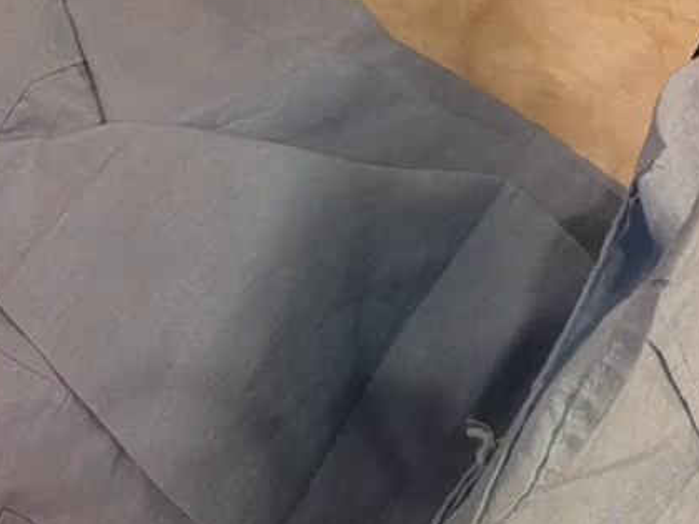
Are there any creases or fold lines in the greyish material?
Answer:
Yes, it has several visible creases and fold lines.
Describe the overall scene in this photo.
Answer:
Greyish-blue fabric with folds and creases fills most of the view, with a paler piece along the right side. A tan surface shows at the top right, and some loose threads hang near the bottom.
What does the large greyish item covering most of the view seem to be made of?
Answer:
Woven fabric
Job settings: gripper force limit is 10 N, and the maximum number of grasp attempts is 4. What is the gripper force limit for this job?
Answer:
The gripper force limit is 10 N.
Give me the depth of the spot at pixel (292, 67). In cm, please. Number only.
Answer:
24.8
